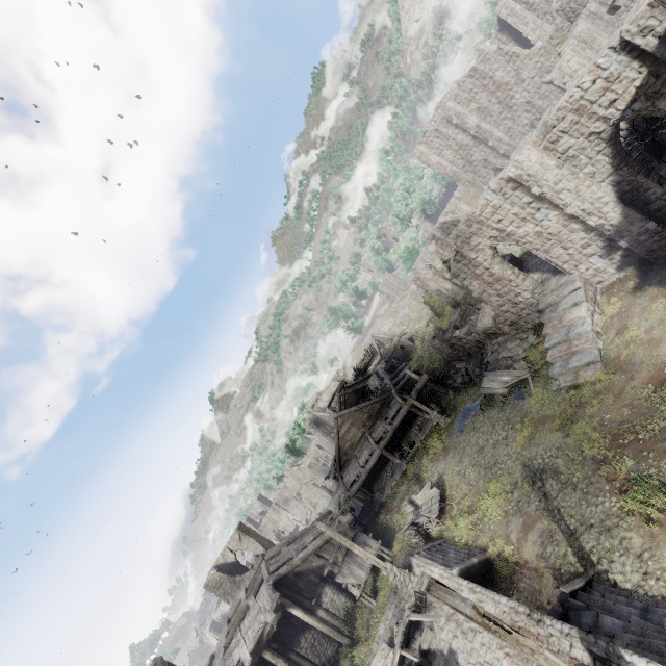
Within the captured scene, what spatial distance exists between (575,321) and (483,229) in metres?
6.27

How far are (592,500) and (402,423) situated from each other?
59.0 ft

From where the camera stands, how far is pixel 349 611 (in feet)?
66.8

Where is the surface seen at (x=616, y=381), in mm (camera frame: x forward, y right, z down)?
(13461, 11463, 1956)

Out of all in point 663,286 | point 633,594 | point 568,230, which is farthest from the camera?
point 568,230

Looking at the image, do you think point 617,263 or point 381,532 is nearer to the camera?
point 617,263

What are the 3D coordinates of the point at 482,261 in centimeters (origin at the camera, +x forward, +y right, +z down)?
(1864, 836, -399)

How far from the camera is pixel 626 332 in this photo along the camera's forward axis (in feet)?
45.9

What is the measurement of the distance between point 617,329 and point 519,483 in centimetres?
795

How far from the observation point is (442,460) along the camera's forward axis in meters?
21.8

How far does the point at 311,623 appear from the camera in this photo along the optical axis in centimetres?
1892

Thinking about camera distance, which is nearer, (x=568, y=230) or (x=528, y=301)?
(x=568, y=230)

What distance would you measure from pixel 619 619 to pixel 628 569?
1.61 metres

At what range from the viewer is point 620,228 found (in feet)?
45.1

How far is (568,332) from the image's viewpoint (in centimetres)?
1606

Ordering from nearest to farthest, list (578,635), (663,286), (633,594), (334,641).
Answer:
(578,635)
(633,594)
(663,286)
(334,641)

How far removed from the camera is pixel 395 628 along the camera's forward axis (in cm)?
1334

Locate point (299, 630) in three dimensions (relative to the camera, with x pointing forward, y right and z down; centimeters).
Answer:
(2036, -207, 1816)

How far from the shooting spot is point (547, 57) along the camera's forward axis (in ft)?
84.1

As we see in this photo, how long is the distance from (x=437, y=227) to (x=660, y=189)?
18.5 metres

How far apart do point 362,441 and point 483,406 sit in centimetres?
1154

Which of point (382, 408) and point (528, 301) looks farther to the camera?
point (382, 408)

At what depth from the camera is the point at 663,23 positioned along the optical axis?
9320 mm
